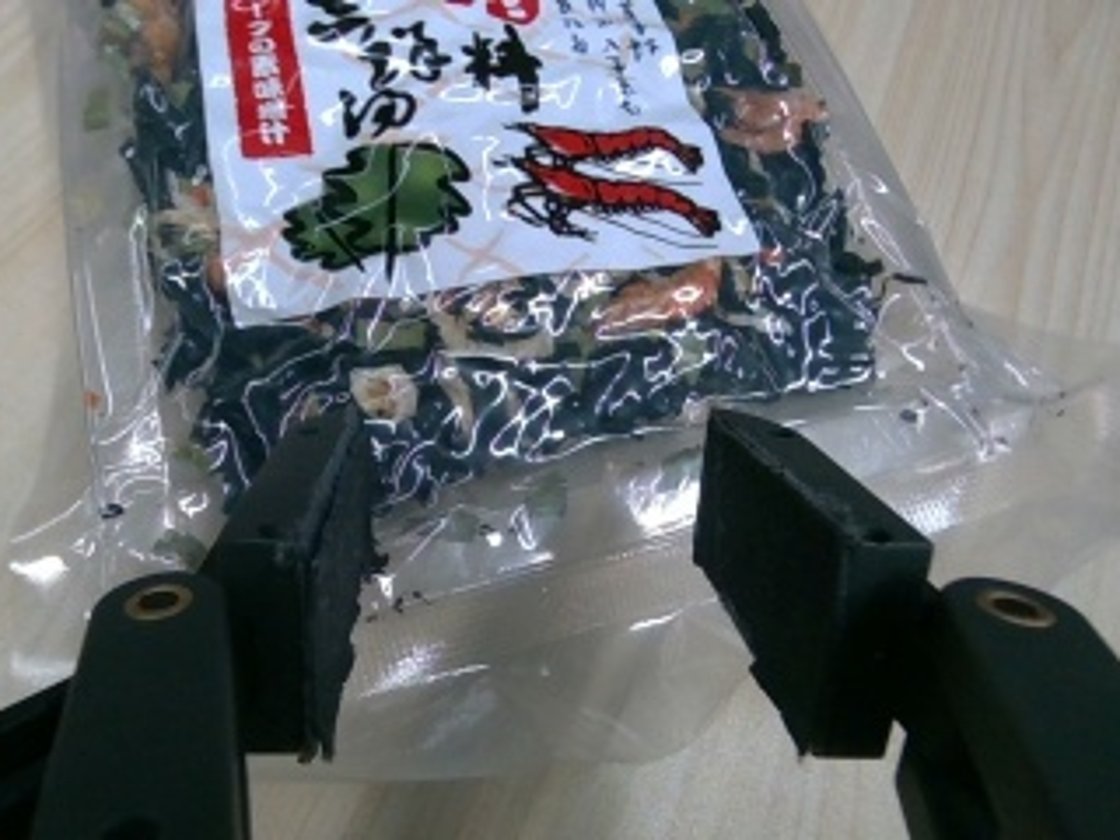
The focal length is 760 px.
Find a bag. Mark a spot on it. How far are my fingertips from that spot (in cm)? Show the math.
Where the fingertips would meet: pixel (534, 470), depth ≈ 11.4 cm
Bag: pixel (481, 211), depth ≈ 14.5 cm
Ahead = object depth − fingertip depth = 14.5 − 11.4 = 3.1 cm
Right of the fingertips ≈ -0.7 cm
Down from the fingertips ≈ -4.7 cm
Total distance = √(ahead² + right² + down²) = √(3.1² + (-0.7)² + (-4.7)²) = 5.7 cm
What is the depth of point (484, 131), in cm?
15.3
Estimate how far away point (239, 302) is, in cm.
13.6
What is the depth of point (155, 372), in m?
0.14
